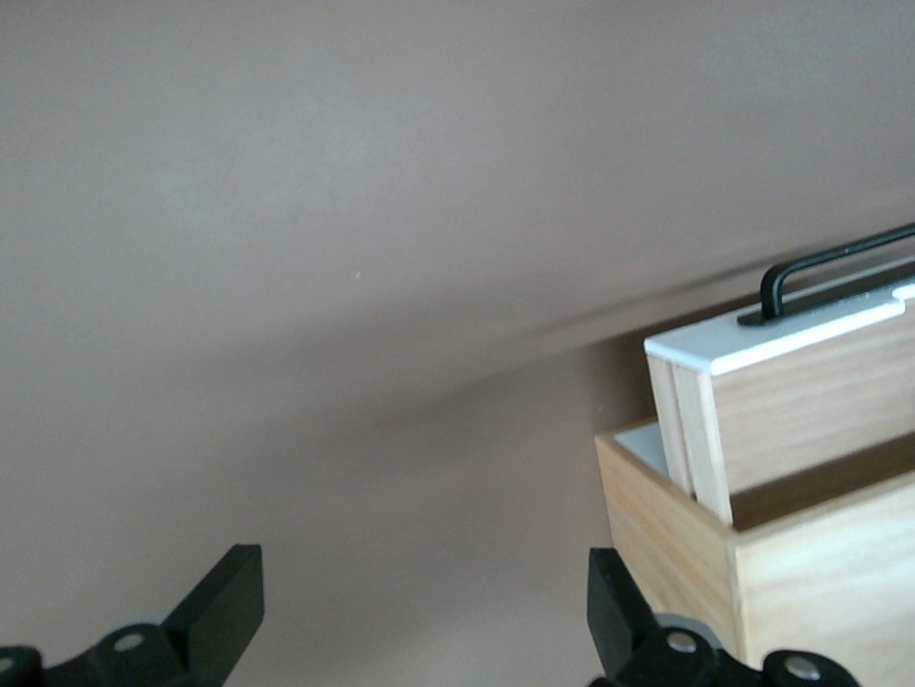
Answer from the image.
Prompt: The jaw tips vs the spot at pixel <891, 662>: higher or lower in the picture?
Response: The jaw tips are higher in the picture.

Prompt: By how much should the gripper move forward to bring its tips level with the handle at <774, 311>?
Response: Around 22.2 centimetres forward.

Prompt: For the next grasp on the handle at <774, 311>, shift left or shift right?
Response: Right, as far as I can tell.

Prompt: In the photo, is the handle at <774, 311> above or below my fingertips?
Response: In the photo, the handle at <774, 311> is above the fingertips.

